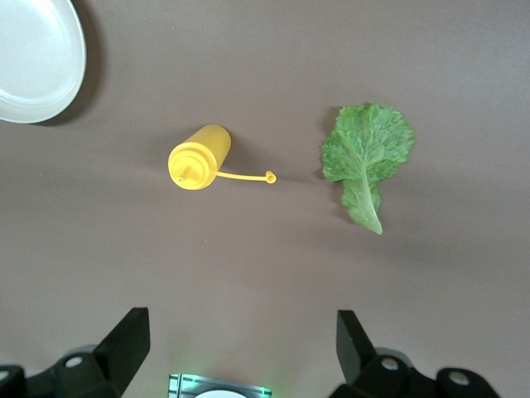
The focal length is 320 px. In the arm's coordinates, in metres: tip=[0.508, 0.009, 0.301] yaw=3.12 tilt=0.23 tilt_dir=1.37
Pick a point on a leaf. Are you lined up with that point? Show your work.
Leaf: pixel (370, 141)
Going straight down, the gripper lands at: (266, 170)
Error right in the picture ≈ 0.136 m
Error up in the picture ≈ 0.043 m
Picture right, in the arm's axes = (cos(yaw), sin(yaw)) = (cos(3.12), sin(3.12)) = (-1.000, 0.022)
Picture up, in the arm's axes = (-sin(yaw), cos(yaw)) = (-0.022, -1.000)
Move = error right × picture right + error up × picture up = 0.136 × (-1.000, 0.022) + 0.043 × (-0.022, -1.000) = (-0.137, -0.040) m
Goal = tip + move = (0.508, 0.009) + (-0.137, -0.040) = (0.371, -0.031) m
Distance to move = √((-0.137)² + (-0.040)²) = 0.143 m
Lined up (within 0.02 m)? 0.143 ≥ 0.02, so no
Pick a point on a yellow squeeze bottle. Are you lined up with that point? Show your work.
Yellow squeeze bottle: pixel (195, 161)
Going straight down, the gripper lands at: (266, 170)
Error right in the picture ≈ -0.060 m
Error up in the picture ≈ 0.047 m
Picture right, in the arm's axes = (cos(yaw), sin(yaw)) = (cos(3.12), sin(3.12)) = (-1.000, 0.022)
Picture up, in the arm's axes = (-sin(yaw), cos(yaw)) = (-0.022, -1.000)
Move = error right × picture right + error up × picture up = -0.060 × (-1.000, 0.022) + 0.047 × (-0.022, -1.000) = (0.059, -0.048) m
Goal = tip + move = (0.508, 0.009) + (0.059, -0.048) = (0.567, -0.039) m
Distance to move = √(0.059² + (-0.048)²) = 0.076 m
Lined up (within 0.02 m)? 0.076 ≥ 0.02, so no
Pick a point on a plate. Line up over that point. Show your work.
Plate: pixel (43, 49)
Going straight down, the gripper lands at: (266, 170)
Error right in the picture ≈ -0.279 m
Error up in the picture ≈ 0.159 m
Picture right, in the arm's axes = (cos(yaw), sin(yaw)) = (cos(3.12), sin(3.12)) = (-1.000, 0.022)
Picture up, in the arm's axes = (-sin(yaw), cos(yaw)) = (-0.022, -1.000)
Move = error right × picture right + error up × picture up = -0.279 × (-1.000, 0.022) + 0.159 × (-0.022, -1.000) = (0.276, -0.165) m
Goal = tip + move = (0.508, 0.009) + (0.276, -0.165) = (0.784, -0.156) m
Distance to move = √(0.276² + (-0.165)²) = 0.322 m
Lined up to begin with (within 0.02 m)? 0.322 ≥ 0.02, so no
